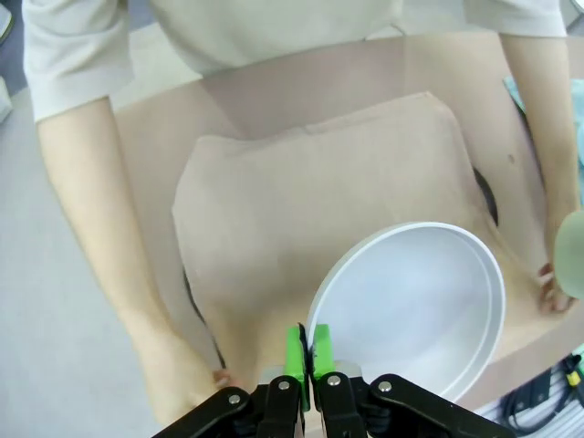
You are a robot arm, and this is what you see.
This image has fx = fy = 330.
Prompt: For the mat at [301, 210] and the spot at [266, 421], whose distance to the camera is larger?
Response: mat at [301, 210]

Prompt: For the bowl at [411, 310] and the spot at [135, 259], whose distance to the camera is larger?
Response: spot at [135, 259]

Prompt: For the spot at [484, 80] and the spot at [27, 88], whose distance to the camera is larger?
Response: spot at [27, 88]

